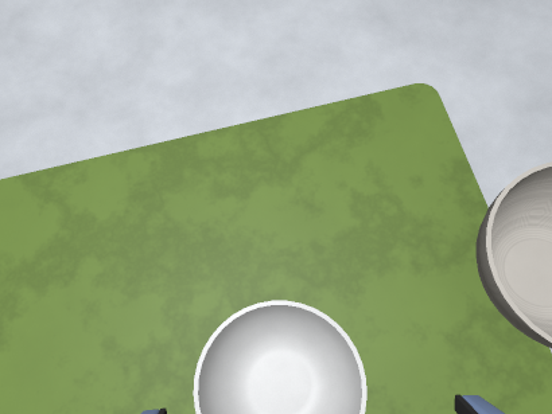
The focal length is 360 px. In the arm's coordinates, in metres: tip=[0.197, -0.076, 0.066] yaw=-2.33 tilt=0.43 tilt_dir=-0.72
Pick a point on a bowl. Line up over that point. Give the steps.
Bowl: pixel (280, 391)
Where the gripper would land: (298, 383)
Offset right in the image ≈ -0.012 m
Offset up in the image ≈ -0.005 m
Image right, in the arm's axes = (cos(yaw), sin(yaw)) = (cos(-2.33), sin(-2.33)) = (-0.688, -0.725)
Image up, in the arm's axes = (-sin(yaw), cos(yaw)) = (0.725, -0.688)
Move = offset right × image right + offset up × image up = -0.012 × (-0.688, -0.725) + (-0.005) × (0.725, -0.688) = (0.005, 0.012) m
Goal = tip + move = (0.197, -0.076) + (0.005, 0.012) = (0.202, -0.064) m
Distance to move = √(0.005² + 0.012²) = 0.013 m
Lined up before the move (within 0.02 m)? 0.013 < 0.02, so yes
